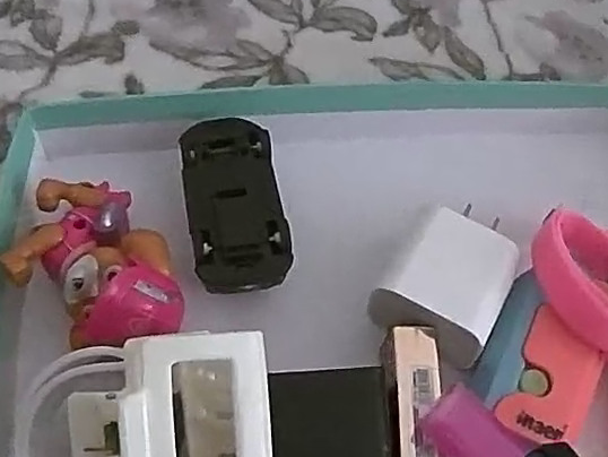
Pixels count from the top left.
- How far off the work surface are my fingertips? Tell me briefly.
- I'd estimate 4.0 inches.
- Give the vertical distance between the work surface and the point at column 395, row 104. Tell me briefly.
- Its height is 0.8 inches.
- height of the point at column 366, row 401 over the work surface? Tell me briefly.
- It's 1.3 inches up.
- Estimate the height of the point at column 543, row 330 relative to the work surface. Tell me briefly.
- Its height is 0.9 inches.
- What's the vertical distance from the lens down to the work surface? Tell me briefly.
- It's 9.0 inches up.
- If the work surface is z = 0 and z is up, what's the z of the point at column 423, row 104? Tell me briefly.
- It's 0.8 inches up.
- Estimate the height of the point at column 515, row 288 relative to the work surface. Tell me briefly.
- It's 0.8 inches up.
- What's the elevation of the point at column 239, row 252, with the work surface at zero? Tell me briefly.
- It's 1.1 inches up.
